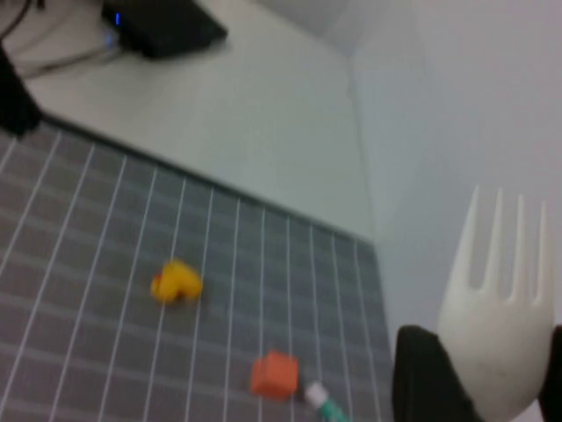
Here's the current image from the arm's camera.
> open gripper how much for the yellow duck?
4.3 cm
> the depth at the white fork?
11.6 cm
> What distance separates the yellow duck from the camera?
57.8 cm
